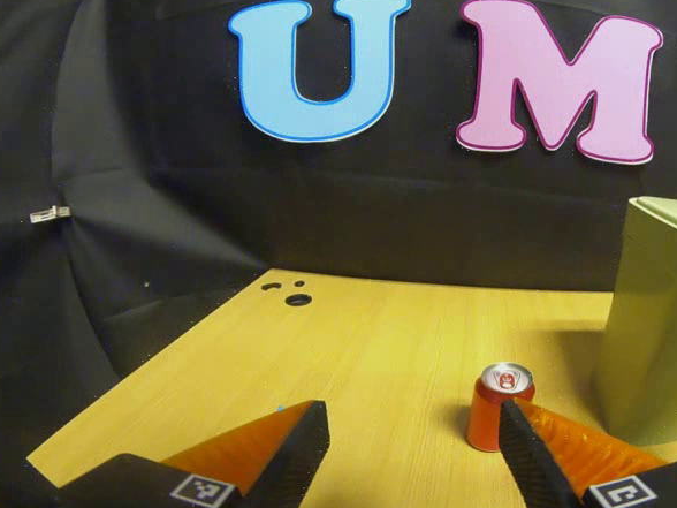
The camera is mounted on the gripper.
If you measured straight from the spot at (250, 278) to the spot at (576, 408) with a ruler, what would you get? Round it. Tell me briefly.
Around 0.72 m.
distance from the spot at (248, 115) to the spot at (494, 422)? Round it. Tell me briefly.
My estimate is 0.68 m.
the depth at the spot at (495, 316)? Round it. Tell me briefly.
About 0.60 m.
